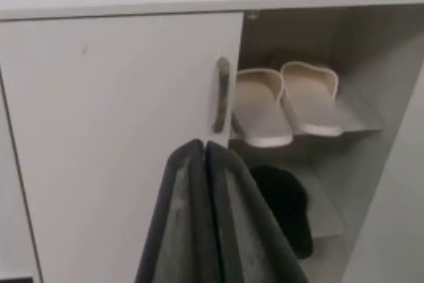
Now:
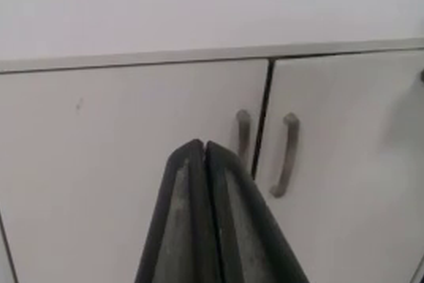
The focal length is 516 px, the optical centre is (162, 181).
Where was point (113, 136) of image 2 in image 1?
[115, 79]
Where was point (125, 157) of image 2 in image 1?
[125, 99]
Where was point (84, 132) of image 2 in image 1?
[90, 74]
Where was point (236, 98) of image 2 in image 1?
[217, 47]
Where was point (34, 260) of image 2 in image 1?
[45, 195]
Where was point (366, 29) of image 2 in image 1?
out of view
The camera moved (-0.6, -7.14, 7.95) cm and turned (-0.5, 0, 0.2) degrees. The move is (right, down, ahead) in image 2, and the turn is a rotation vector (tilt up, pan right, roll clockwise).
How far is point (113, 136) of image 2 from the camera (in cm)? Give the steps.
In image 1: (115, 79)
Lens distortion: small
Corrected for the turn = (115, 79) rotated by (0.5, 0, -0.2) degrees = (115, 74)
Shift in y = 74 - 136 = -62 px
Pixels from centre = 74 - 181 = -107 px
Depth = (focal length * move down - pixels from centre * move ahead) / shift = (516 * (-7.14) - (-107) * 7.95) / (-62) = (-3684.24 - (-850.65)) / (-62) = -2833.59 / (-62) = 45.7 cm
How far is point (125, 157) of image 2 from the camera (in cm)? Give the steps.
In image 1: (125, 99)
Lens distortion: small
Corrected for the turn = (125, 99) rotated by (0.5, 0, -0.2) degrees = (125, 95)
Shift in y = 95 - 157 = -62 px
Pixels from centre = 95 - 181 = -86 px
Depth = (focal length * move down - pixels from centre * move ahead) / shift = (516 * (-7.14) - (-86) * 7.95) / (-62) = (-3684.24 - (-683.7)) / (-62) = -3000.54 / (-62) = 48.4 cm
